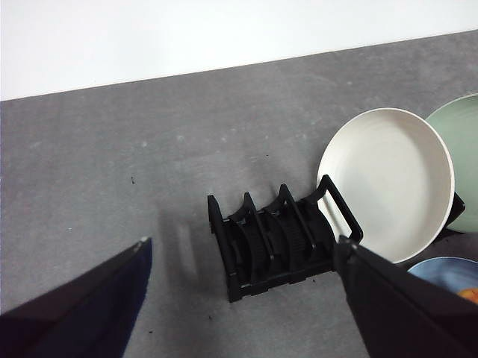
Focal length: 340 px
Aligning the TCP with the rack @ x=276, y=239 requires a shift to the right.
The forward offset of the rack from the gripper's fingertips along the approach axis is 12.2 inches.
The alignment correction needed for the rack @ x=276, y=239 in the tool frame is 1.8 inches to the right and 7.1 inches down.
